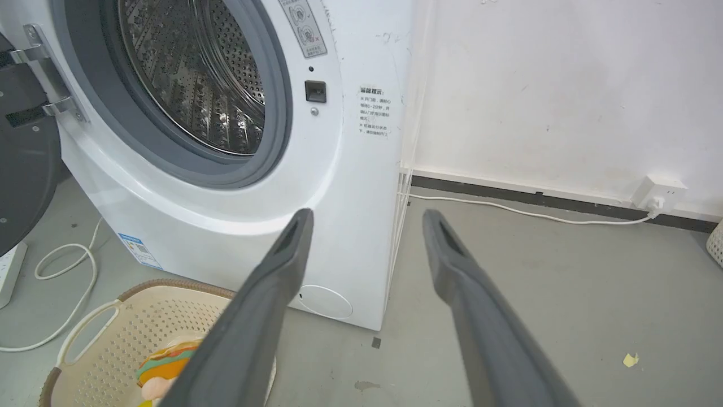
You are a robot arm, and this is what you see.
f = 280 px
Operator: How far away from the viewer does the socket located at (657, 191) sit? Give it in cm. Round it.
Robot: 71cm or so.
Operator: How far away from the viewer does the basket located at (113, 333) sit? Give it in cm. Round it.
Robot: 46cm or so.
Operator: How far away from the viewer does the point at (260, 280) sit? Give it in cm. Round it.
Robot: 8cm or so.
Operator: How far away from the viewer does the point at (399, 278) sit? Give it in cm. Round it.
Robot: 68cm or so.
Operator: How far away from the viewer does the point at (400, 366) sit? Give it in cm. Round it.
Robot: 53cm or so.
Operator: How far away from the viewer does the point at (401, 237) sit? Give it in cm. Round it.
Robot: 79cm or so.
